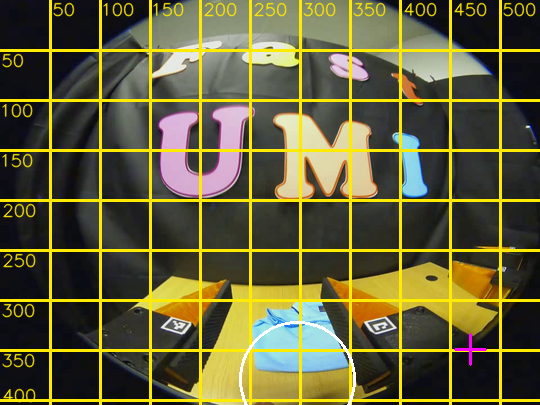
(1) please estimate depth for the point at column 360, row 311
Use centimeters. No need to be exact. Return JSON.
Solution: {"result_cm": 7}
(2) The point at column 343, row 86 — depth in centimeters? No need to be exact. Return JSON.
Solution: {"result_cm": 49}
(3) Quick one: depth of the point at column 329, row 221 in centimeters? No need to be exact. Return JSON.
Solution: {"result_cm": 48}
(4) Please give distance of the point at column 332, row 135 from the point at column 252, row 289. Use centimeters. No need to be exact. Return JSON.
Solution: {"result_cm": 58}
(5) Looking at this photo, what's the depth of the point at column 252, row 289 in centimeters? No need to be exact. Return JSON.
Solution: {"result_cm": 48}
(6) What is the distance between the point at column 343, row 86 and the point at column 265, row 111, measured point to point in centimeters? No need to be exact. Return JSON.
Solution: {"result_cm": 34}
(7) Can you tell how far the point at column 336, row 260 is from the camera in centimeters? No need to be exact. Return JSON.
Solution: {"result_cm": 50}
